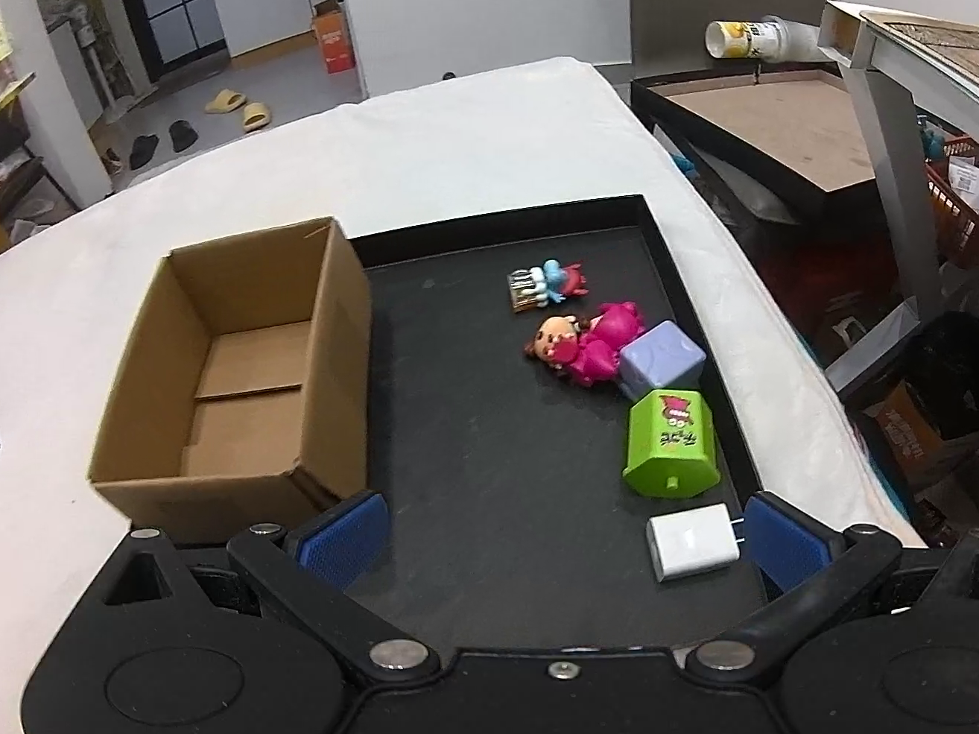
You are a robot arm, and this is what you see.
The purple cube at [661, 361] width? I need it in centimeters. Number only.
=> 5.4
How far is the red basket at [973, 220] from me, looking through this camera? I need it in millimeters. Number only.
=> 421
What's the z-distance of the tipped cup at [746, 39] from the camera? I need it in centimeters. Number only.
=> 72.1
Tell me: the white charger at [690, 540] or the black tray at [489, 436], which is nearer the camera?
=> white charger
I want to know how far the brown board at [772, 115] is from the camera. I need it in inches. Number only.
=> 26.7
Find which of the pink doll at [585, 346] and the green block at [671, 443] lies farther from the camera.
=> pink doll
